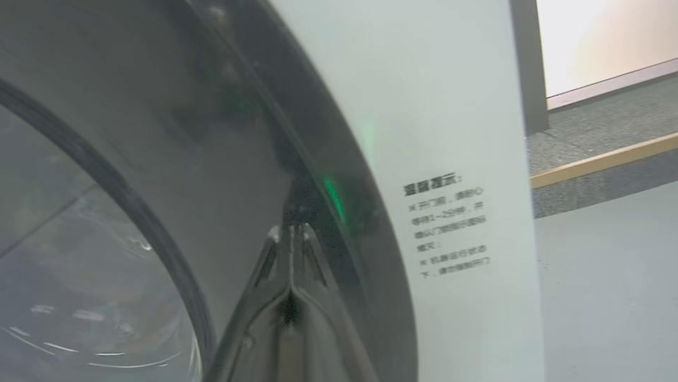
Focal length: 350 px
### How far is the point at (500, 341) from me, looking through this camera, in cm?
15.9 cm

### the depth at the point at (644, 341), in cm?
56.7 cm

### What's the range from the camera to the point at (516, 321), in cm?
15.7 cm

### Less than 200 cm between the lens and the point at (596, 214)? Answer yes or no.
yes

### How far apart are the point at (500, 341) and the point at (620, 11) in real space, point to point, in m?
1.213 m

